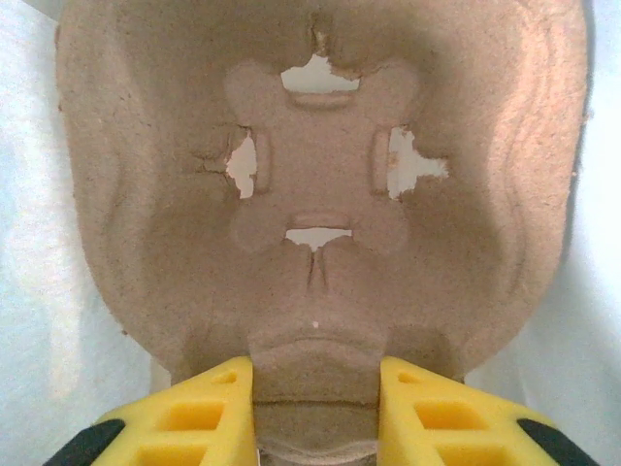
Tell which is farther away: the pulp cup carrier near (320, 184) or the point at (580, 103). Answer: The pulp cup carrier near (320, 184).
the camera and the point at (173, 304) less than 5 cm apart? Reply YES or NO. Answer: NO.
what depth is the point at (559, 240) at
In centimetres, please. A rough figure will do. Answer: 8 cm.
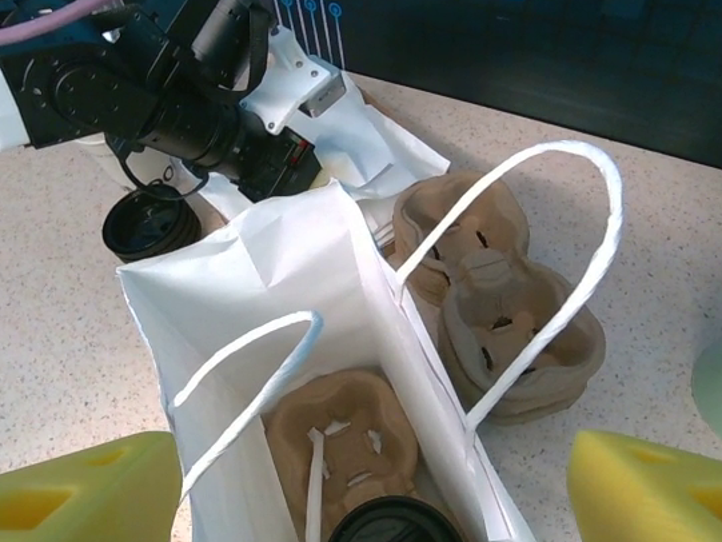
the camera and the gift bag near (256, 271) less than 10 cm apart? Reply YES or NO. Answer: NO.
what depth is the point at (342, 135) at
In centimetres, please. A rough figure will do. Answer: 57 cm.
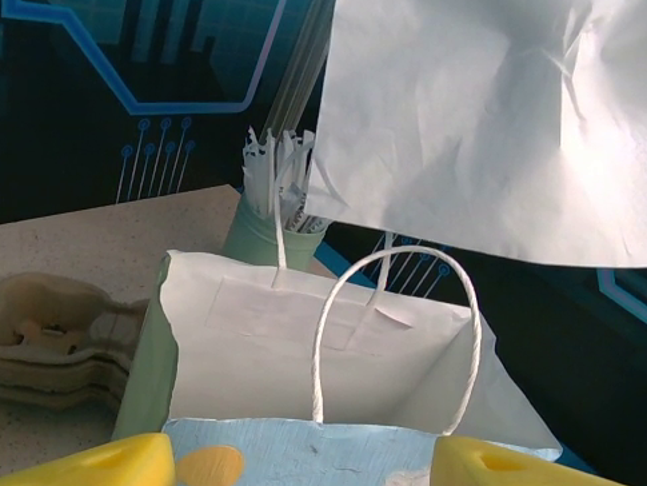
the camera and the gift bag near (243, 338) less than 62 cm apart? Reply YES or NO. Answer: YES.
what depth is the point at (499, 82) at
In centimetres, please. A rough figure will do. Answer: 24 cm.
